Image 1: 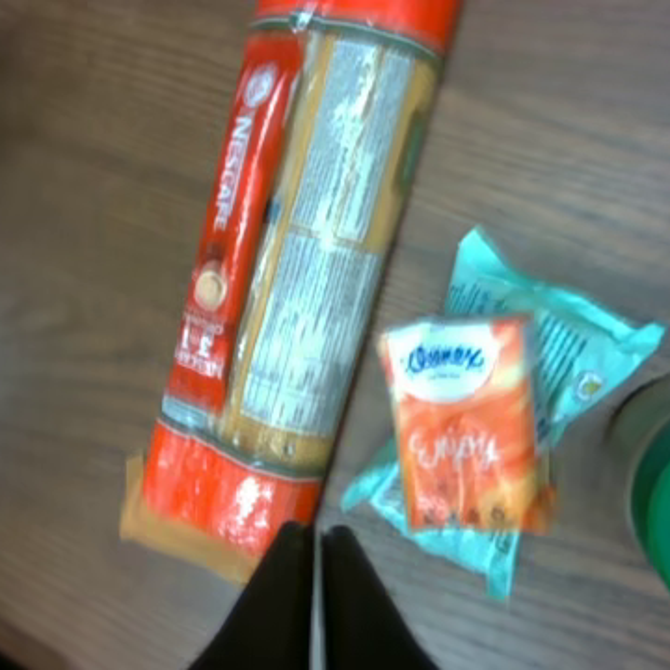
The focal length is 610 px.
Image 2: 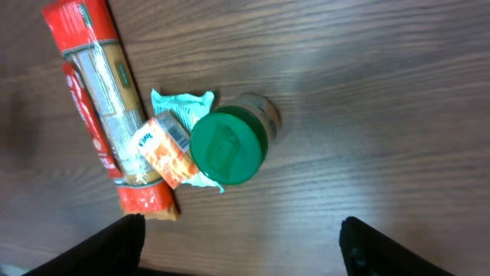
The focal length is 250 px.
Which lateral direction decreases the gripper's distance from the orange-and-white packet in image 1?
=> right
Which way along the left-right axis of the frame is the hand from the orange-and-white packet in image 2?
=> right
